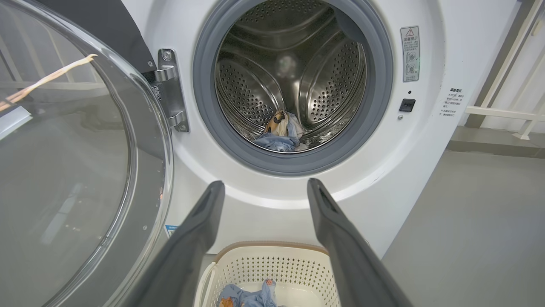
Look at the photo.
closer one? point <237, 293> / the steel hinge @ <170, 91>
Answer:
steel hinge @ <170, 91>
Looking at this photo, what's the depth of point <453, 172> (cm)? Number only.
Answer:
91.5
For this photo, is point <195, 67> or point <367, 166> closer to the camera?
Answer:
point <195, 67>
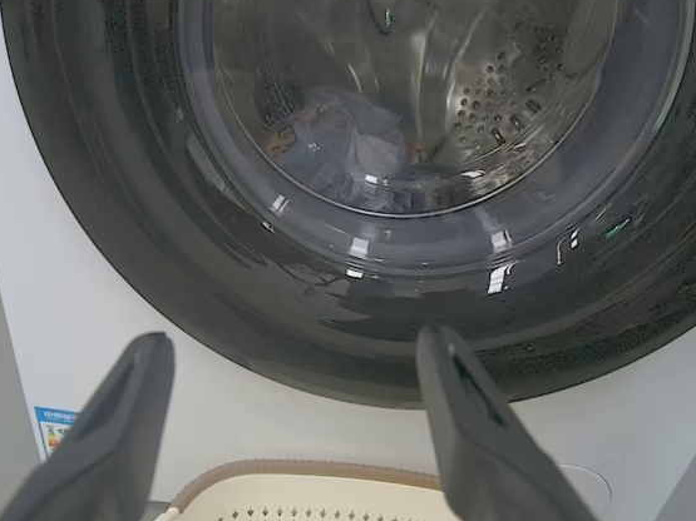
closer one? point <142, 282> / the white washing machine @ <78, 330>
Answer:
point <142, 282>
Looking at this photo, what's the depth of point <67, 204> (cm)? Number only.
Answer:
39.7
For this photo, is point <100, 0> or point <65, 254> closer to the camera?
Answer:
point <100, 0>
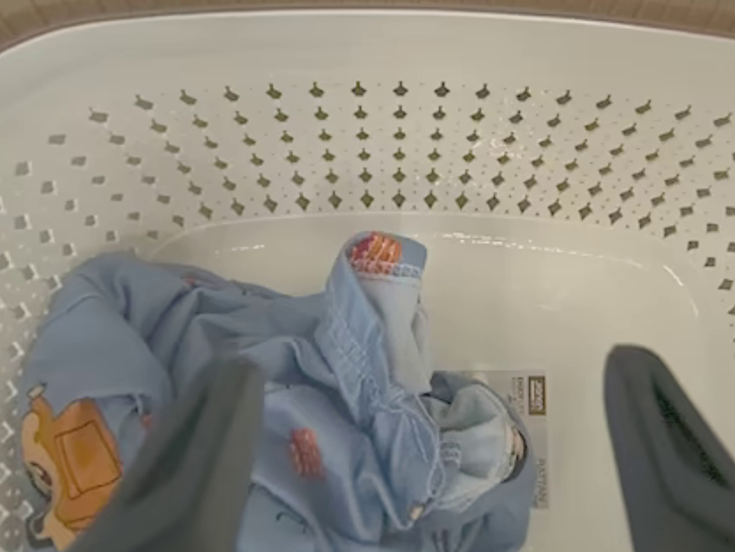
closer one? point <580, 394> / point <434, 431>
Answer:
point <434, 431>
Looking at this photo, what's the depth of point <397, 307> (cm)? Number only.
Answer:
26.9
